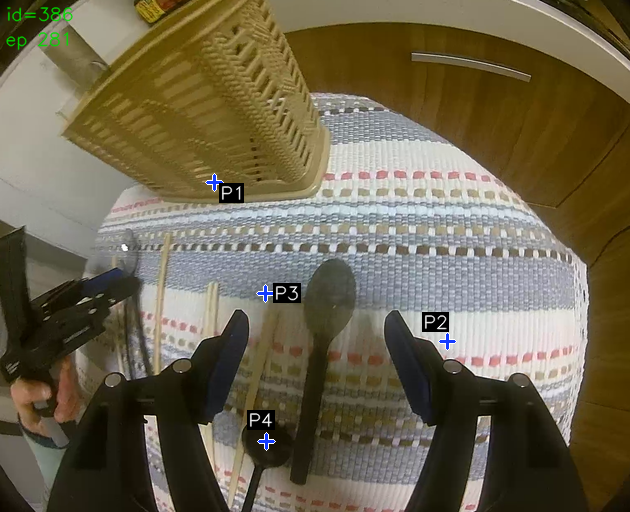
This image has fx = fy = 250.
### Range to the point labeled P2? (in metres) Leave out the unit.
0.126

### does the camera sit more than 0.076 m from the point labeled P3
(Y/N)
Y

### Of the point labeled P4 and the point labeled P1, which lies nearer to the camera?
point labeled P4

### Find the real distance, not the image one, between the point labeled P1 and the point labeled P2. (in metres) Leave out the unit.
0.185

